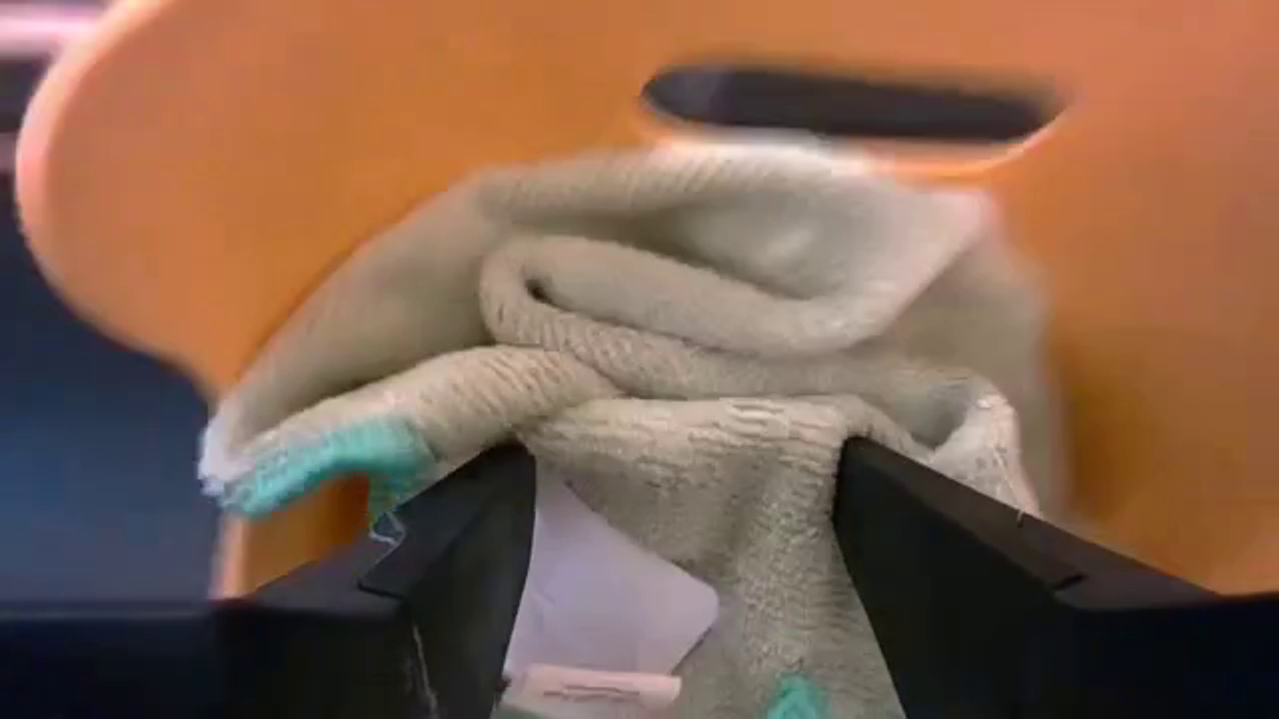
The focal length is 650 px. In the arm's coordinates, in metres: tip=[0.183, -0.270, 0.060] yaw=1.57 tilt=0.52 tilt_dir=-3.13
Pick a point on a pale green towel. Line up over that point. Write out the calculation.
Pale green towel: at (740, 342)
Spot straight below the gripper: (699, 471)
Offset right in the picture ≈ 0.007 m
Offset up in the picture ≈ 0.021 m
Picture right, in the arm's axes = (cos(yaw), sin(yaw)) = (cos(1.57), sin(1.57)) = (0.001, 1.000)
Picture up, in the arm's axes = (-sin(yaw), cos(yaw)) = (-1.000, 0.001)
Move = offset right × picture right + offset up × picture up = 0.007 × (0.001, 1.000) + 0.021 × (-1.000, 0.001) = (-0.021, 0.007) m
Target = tip + move = (0.183, -0.270) + (-0.021, 0.007) = (0.162, -0.263) m
Length of the move = √((-0.021)² + 0.007²) = 0.022 m
Lined up to begin with (within 0.02 m)? 0.022 ≥ 0.02, so no
